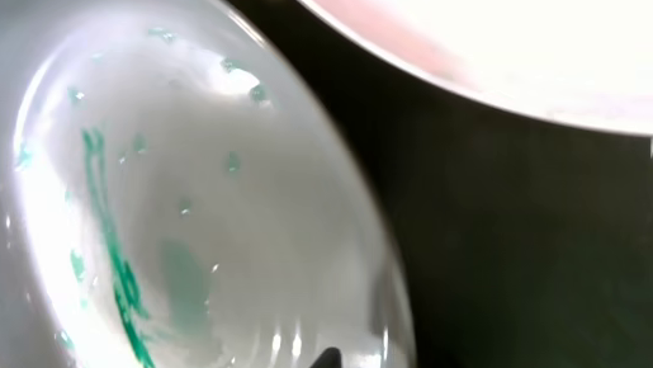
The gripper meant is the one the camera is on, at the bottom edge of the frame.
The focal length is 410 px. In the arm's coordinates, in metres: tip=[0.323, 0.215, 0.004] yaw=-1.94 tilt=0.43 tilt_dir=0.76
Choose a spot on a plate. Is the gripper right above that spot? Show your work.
Plate: at (193, 263)
Where the gripper would land: (399, 349)
Gap right in the image ~ -0.070 m
Gap up in the image ~ 0.011 m
Image right, in the arm's axes = (cos(yaw), sin(yaw)) = (cos(-1.94), sin(-1.94)) = (-0.361, -0.933)
Image up, in the arm's axes = (-sin(yaw), cos(yaw)) = (0.933, -0.361)
Move = gap right * image right + gap up * image up = -0.070 * (-0.361, -0.933) + 0.011 * (0.933, -0.361) = (0.036, 0.061) m
Goal = tip + move = (0.323, 0.215) + (0.036, 0.061) = (0.359, 0.276) m
Distance to move = sqrt(0.036**2 + 0.061**2) = 0.071 m
Lined up (within 0.02 m)? 0.071 >= 0.02, so no
